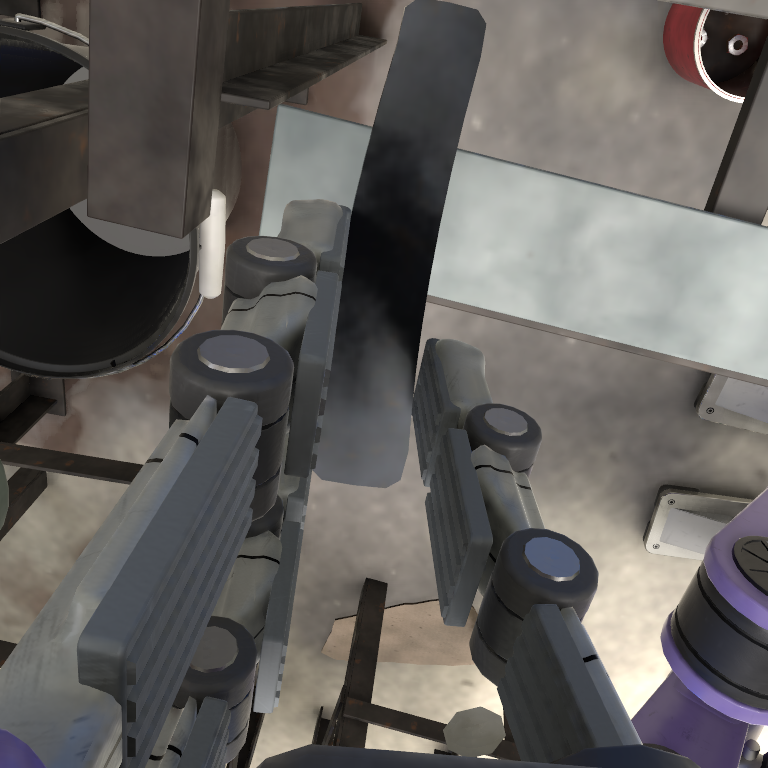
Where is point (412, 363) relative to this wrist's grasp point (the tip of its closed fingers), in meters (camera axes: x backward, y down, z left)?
(-0.014, -0.011, -0.009)

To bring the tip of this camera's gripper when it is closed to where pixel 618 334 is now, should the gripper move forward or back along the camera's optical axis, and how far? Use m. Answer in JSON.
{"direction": "forward", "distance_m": 0.142}

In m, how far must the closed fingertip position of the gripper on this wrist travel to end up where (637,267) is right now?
0.170

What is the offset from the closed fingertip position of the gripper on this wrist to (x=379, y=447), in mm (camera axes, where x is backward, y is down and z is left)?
(-24, 9, -1)

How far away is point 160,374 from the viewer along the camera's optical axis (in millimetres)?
935

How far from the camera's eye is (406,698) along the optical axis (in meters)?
1.167

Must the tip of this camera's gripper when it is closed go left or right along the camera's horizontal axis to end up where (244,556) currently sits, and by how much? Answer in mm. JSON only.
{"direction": "left", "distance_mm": 24}

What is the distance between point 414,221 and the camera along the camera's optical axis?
154 mm

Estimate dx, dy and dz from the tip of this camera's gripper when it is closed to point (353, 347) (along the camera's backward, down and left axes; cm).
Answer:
(-1.2, -1.5, 0.5)

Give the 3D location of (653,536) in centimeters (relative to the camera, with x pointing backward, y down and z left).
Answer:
(-94.3, 19.6, -34.6)

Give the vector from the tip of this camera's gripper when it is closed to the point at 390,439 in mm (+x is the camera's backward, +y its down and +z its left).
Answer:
(-23, 7, -4)

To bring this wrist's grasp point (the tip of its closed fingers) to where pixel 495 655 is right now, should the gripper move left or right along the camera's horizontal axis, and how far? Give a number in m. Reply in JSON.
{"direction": "right", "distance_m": 0.019}

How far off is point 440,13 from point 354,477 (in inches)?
4.08

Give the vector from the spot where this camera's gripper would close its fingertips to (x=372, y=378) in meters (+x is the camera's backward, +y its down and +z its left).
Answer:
(-0.015, -0.008, 0.001)

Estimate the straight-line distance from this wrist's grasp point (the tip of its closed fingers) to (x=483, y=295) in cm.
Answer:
15.2

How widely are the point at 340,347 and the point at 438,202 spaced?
1.52 inches

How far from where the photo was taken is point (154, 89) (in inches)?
10.64

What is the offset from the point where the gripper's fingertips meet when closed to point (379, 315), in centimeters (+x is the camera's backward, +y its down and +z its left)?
(-0.9, -2.2, -0.1)

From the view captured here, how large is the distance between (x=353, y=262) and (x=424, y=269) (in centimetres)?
1.5

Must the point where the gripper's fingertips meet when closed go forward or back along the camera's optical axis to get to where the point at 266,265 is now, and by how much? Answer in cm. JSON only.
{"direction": "back", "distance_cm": 3.9}
